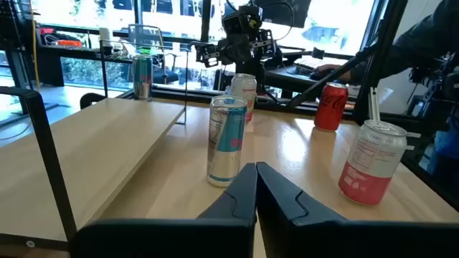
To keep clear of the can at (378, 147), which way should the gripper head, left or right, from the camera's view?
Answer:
left
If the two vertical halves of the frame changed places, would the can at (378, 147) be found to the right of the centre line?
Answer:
no
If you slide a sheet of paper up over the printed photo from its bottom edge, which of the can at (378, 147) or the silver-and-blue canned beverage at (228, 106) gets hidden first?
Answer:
the can
